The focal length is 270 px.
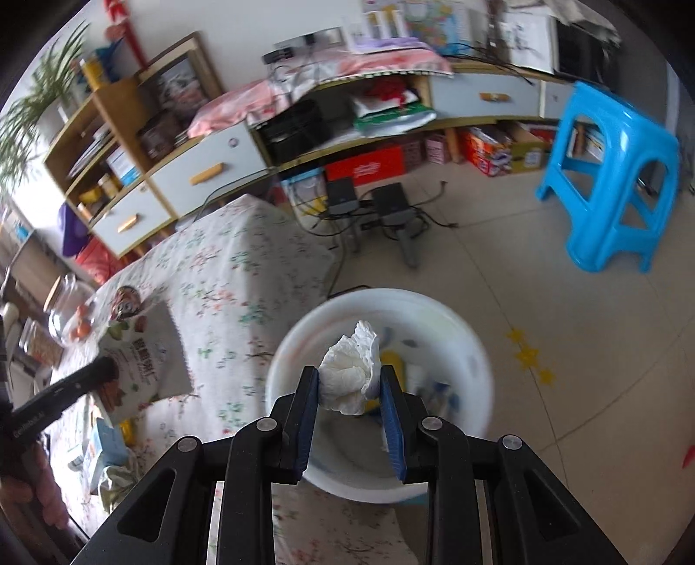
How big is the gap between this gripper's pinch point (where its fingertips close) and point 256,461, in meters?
0.074

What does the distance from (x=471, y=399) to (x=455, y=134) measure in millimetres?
926

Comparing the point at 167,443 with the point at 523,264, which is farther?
the point at 523,264

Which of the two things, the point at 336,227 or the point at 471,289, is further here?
the point at 336,227

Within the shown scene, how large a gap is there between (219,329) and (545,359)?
58.3 centimetres

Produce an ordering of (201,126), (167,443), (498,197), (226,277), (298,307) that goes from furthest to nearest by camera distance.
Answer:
(498,197) → (201,126) → (298,307) → (226,277) → (167,443)

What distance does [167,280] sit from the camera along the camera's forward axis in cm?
35.5

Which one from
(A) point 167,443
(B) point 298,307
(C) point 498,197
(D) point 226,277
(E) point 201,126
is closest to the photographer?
(A) point 167,443

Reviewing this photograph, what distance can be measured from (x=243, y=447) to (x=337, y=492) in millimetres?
138

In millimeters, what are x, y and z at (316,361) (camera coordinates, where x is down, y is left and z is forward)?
(56, 33, 267)

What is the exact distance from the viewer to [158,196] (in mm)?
679

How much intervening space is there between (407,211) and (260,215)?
1.193 feet

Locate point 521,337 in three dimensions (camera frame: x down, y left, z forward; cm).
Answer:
(6.6, -36.6, 48.3)

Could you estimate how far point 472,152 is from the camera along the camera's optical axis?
31.38 inches

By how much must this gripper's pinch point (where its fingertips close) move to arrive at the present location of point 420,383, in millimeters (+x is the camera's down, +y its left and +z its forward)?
(59, -86, 184)

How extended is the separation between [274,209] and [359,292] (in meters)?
0.282

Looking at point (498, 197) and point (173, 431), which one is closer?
point (173, 431)

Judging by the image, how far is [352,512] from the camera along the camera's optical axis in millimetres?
274

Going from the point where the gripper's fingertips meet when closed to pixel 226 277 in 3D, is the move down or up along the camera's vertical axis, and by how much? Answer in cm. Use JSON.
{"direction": "up", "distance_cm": 7.2}

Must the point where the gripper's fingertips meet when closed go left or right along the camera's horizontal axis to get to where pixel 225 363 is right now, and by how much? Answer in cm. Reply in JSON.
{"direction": "left", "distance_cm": 12.3}

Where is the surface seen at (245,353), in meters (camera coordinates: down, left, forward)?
(0.047, 0.100, 0.243)

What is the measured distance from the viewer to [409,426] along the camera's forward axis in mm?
78

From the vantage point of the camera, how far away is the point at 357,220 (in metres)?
0.702

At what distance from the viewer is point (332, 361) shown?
122 millimetres

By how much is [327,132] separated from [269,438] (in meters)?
0.852

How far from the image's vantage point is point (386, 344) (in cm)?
32.7

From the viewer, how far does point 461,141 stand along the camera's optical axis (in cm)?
79.5
